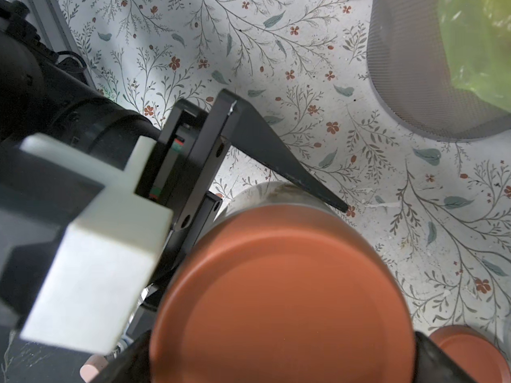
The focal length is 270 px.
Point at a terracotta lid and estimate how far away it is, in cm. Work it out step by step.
Pixel: (283, 345)
Edge pixels: (156, 321), (410, 321)
Span in pixels = 410 - 156 = 254 px
Actual span ≈ 7.5 cm
Distance from the camera = focal length × actual span / span in pixels = 270 × 7.5 / 254 = 8.0 cm
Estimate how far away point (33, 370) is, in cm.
38.0
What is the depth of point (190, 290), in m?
0.076
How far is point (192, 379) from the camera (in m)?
0.081
